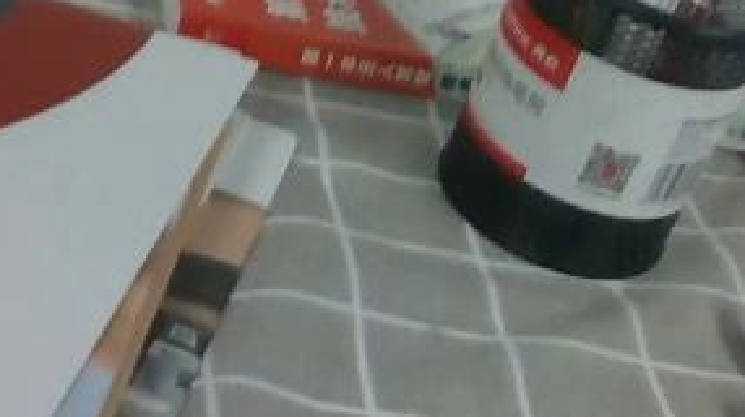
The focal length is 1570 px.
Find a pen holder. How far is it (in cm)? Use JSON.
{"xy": [600, 100], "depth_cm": 47.8}
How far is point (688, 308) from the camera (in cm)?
51.3
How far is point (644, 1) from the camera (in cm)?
49.6
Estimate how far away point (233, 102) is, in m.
0.505
